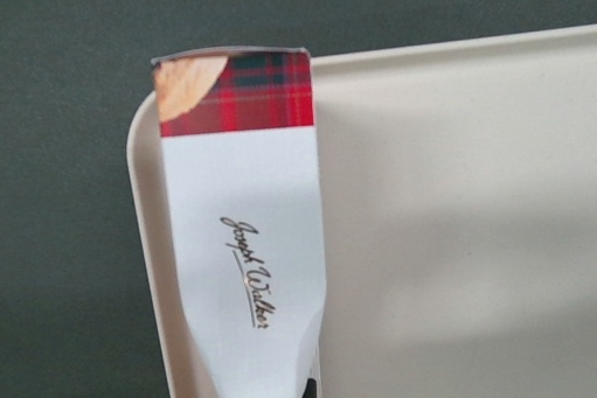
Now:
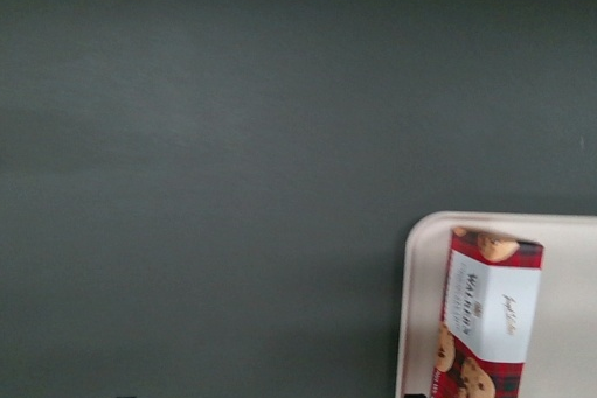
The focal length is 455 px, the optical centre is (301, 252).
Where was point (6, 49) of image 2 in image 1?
out of view
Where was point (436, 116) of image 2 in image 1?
out of view
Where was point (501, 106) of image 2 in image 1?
out of view
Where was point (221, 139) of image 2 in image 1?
out of view
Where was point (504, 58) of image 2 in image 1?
out of view
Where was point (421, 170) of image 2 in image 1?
[158, 17]
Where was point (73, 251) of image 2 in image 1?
out of view
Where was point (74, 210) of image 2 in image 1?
out of view
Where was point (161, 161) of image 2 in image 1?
out of view
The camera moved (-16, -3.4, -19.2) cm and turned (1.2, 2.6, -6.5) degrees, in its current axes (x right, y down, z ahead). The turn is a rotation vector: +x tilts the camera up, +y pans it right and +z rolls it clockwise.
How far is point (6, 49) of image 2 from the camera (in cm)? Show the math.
Same point in image 1: out of view, so can't triangulate
Estimated depth ~ 36.9 cm
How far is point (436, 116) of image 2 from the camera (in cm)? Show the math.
Same point in image 1: out of view, so can't triangulate
Estimated depth ~ 37.7 cm
